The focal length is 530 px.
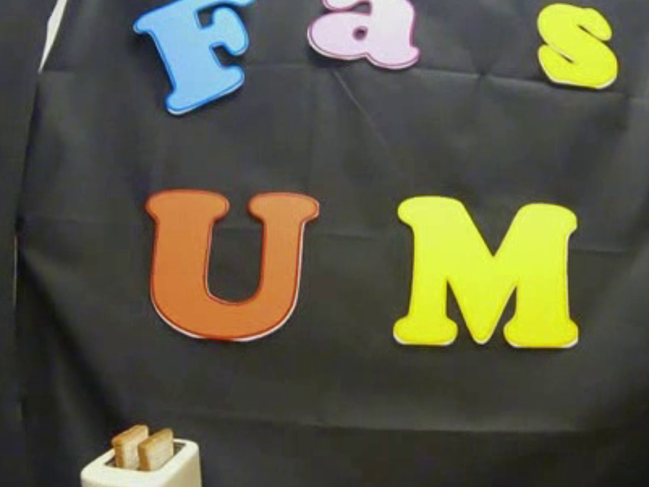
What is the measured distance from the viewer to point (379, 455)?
78.2cm

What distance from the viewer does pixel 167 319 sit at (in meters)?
0.836

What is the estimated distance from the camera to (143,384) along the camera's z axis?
0.812m

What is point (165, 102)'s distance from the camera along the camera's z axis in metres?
0.937

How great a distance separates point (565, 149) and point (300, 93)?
50.4cm

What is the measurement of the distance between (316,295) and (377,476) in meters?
0.363

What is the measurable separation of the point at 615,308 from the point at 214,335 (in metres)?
0.698

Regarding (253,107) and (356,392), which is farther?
(253,107)

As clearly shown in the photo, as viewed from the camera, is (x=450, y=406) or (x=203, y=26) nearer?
(x=450, y=406)

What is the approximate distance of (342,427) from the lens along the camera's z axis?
79.3 cm

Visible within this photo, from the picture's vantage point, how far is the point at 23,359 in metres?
0.821

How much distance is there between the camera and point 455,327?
828 mm

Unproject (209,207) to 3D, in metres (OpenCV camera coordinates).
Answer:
(-0.199, -0.072, 0.881)

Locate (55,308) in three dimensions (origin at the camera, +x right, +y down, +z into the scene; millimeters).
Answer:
(-485, 124, 836)

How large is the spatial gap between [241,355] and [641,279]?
71.9 cm

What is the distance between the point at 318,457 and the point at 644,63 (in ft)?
3.548

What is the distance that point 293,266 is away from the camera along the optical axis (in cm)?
85.2

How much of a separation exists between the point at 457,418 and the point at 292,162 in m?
0.573

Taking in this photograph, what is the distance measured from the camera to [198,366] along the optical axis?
32.16 inches

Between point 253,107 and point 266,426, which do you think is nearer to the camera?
point 266,426

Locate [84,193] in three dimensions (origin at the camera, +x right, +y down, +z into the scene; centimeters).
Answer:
(-44.0, -11.4, 88.1)
